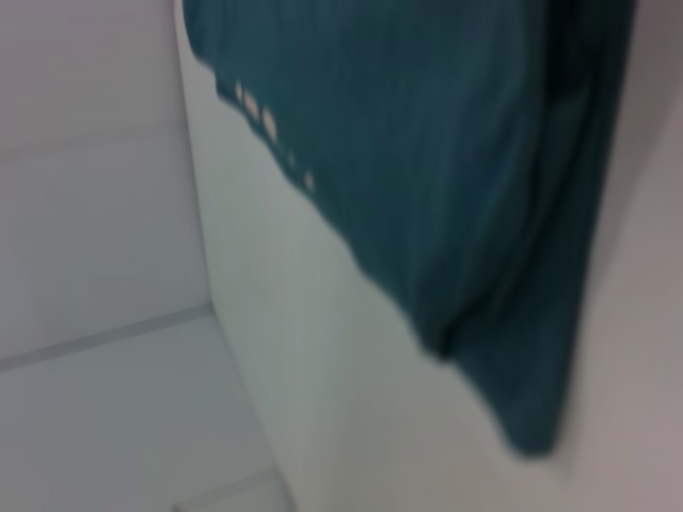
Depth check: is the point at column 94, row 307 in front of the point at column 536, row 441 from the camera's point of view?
no
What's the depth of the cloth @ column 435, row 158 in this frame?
That's 307 mm.
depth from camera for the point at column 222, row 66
About 660 mm.
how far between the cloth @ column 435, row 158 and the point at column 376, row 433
281 mm
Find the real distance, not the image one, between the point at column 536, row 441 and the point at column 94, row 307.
It comes to 973 mm.
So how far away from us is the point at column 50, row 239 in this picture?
Looks like 1009 mm.
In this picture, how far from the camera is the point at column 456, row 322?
Around 311 mm.
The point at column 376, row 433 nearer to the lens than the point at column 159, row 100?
yes
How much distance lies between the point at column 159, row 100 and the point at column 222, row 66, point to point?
Close to 337 mm.
